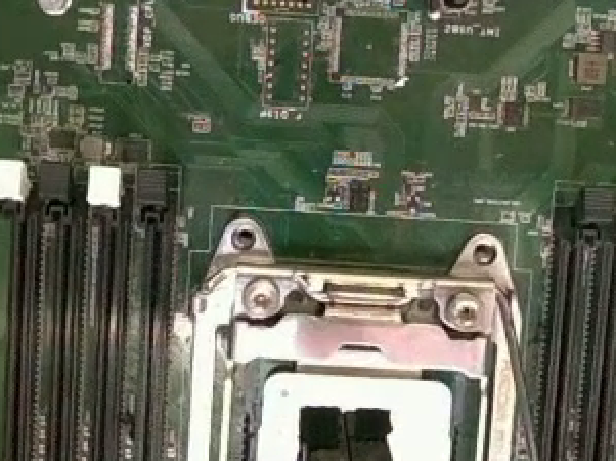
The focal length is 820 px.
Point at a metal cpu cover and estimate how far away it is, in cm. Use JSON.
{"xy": [271, 318], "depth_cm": 18.3}
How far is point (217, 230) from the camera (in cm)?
18.8
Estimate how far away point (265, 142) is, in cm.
18.7
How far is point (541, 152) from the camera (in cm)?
18.8
